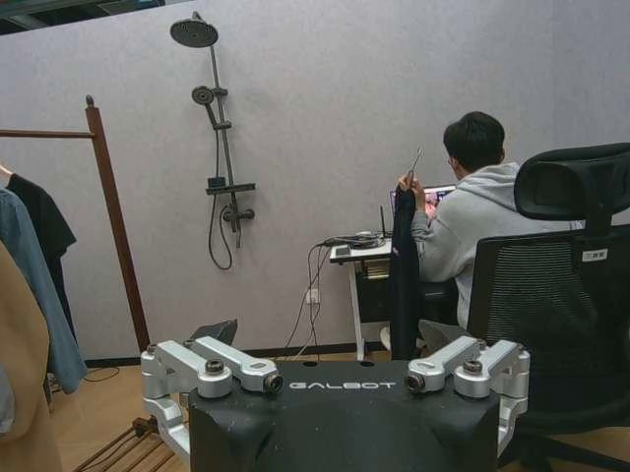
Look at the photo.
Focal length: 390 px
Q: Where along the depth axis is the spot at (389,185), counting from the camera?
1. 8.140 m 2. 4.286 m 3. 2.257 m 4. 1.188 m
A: 3
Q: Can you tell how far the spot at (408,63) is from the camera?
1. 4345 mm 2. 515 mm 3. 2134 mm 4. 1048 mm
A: 3
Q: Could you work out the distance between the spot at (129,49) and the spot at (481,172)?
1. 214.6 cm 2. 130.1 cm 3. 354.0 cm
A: 1
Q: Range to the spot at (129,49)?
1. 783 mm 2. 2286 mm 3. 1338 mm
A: 2
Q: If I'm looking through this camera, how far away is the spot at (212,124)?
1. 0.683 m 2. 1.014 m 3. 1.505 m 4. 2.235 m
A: 4
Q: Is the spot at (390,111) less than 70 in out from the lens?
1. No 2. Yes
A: 1
